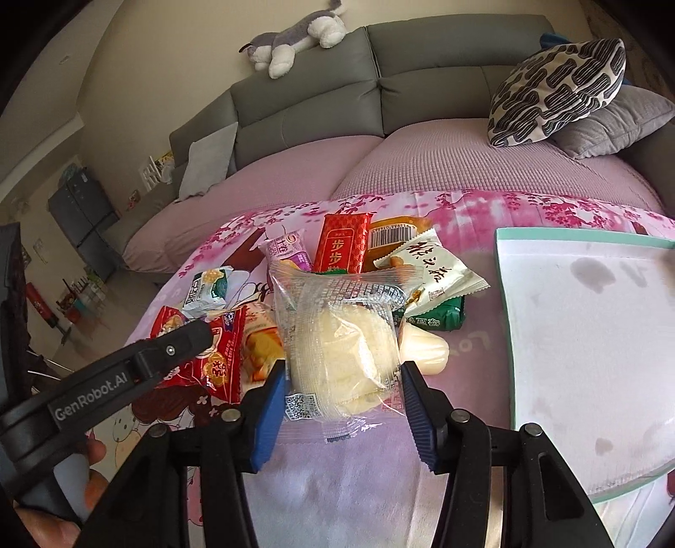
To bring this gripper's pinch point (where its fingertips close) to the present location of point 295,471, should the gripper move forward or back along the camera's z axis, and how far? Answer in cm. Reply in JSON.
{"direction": "forward", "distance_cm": 2.5}

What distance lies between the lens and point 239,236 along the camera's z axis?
0.432 m

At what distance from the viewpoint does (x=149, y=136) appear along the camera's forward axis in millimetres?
1415

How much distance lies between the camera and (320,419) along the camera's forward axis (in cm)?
10.1

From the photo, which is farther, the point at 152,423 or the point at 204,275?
the point at 204,275

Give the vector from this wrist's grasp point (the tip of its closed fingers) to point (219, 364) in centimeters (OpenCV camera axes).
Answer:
(-7.7, 0.5, 1.5)

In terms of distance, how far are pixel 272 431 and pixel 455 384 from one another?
0.132 metres

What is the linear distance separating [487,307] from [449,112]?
0.801 m

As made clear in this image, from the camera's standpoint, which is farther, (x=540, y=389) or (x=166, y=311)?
(x=166, y=311)

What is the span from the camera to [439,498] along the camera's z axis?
114 mm

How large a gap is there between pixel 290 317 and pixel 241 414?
0.157 feet

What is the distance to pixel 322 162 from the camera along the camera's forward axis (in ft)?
2.175

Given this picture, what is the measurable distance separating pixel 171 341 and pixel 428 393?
12.0 cm

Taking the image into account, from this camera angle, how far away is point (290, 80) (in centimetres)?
80.2

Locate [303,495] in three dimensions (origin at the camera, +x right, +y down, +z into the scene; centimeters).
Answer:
(-2.7, 13.7, 14.0)

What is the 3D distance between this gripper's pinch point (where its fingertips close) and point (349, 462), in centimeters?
7.7

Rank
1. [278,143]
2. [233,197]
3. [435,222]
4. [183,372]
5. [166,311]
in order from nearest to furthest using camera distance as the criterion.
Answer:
[183,372] < [166,311] < [435,222] < [233,197] < [278,143]

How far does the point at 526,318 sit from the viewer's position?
0.554ft

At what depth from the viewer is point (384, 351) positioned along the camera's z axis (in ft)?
0.350

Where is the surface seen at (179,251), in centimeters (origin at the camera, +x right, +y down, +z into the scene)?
(-59.4, -17.1, 80.6)

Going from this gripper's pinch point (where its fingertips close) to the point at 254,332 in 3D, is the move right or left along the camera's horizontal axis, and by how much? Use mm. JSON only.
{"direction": "left", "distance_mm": 59}

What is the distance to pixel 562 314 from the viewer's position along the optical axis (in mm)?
155

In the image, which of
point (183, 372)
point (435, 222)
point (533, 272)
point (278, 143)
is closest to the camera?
point (183, 372)

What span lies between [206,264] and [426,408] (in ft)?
1.374

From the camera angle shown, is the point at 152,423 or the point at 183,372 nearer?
the point at 183,372

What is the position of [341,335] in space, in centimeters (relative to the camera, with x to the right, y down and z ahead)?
(0.0, 1.5, 10.3)

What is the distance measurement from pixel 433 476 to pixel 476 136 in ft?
1.948
